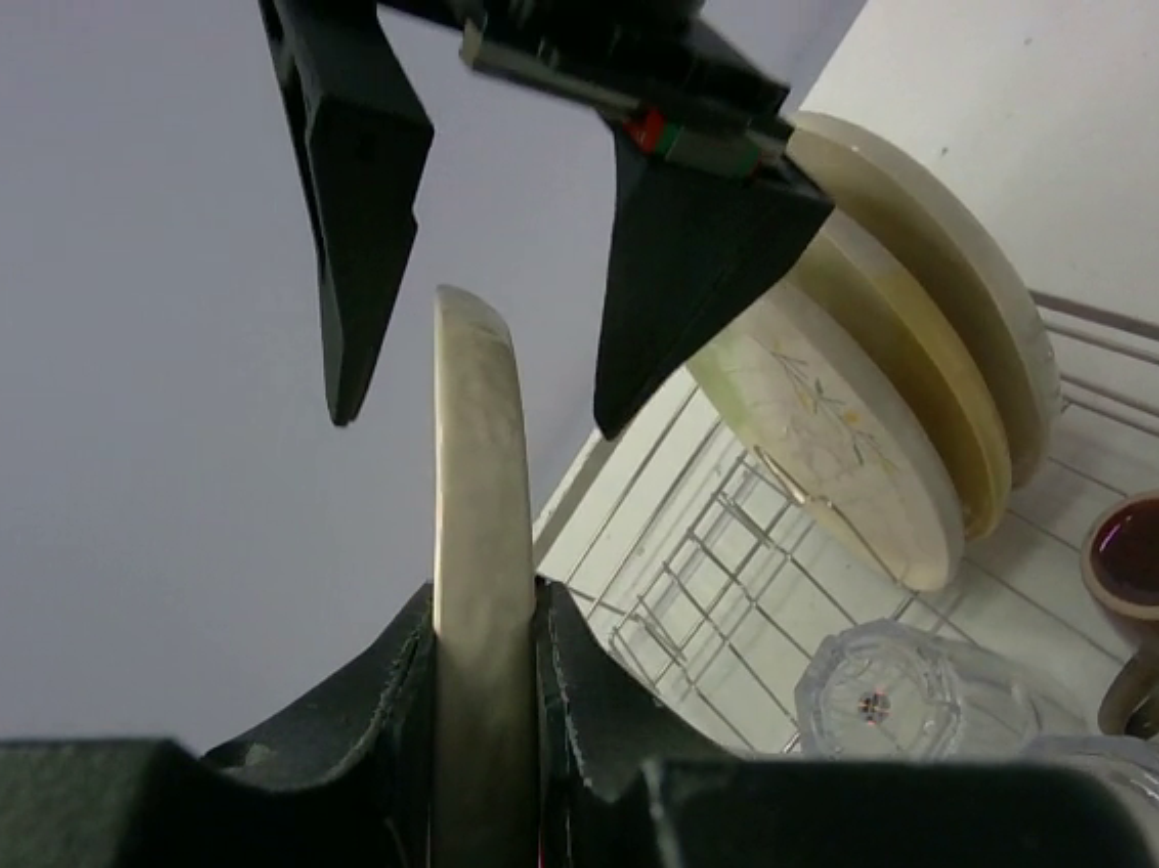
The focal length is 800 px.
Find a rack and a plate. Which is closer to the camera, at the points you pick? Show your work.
Rack: pixel (695, 561), depth ~ 57.2 cm
Plate: pixel (899, 203), depth ~ 28.2 cm
Comparison: 28.2 < 57.2
Closer: plate
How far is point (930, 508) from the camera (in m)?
0.30
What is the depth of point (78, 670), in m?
0.73
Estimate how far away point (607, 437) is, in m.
0.24
